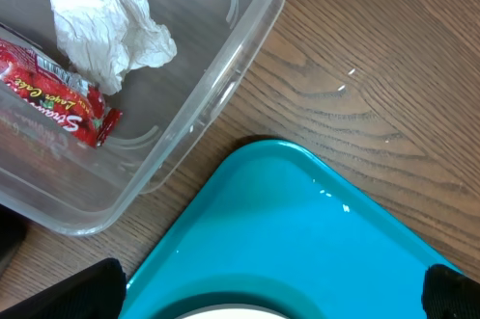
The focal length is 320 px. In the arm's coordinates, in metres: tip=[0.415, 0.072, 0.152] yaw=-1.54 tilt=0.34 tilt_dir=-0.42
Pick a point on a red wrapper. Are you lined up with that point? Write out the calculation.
Red wrapper: at (54, 89)
Where the gripper would land: (243, 180)
Error right in the picture: about -0.118 m
Error up in the picture: about 0.066 m
Picture right, in the arm's axes = (cos(yaw), sin(yaw)) = (cos(-1.54), sin(-1.54)) = (0.031, -1.000)
Picture up, in the arm's axes = (-sin(yaw), cos(yaw)) = (1.000, 0.031)
Move = error right * picture right + error up * picture up = -0.118 * (0.031, -1.000) + 0.066 * (1.000, 0.031) = (0.062, 0.120) m
Goal = tip + move = (0.415, 0.072) + (0.062, 0.120) = (0.477, 0.192) m
Distance to move = sqrt(0.062^2 + 0.120^2) = 0.135 m
Lined up (within 0.02 m)? 0.135 >= 0.02, so no
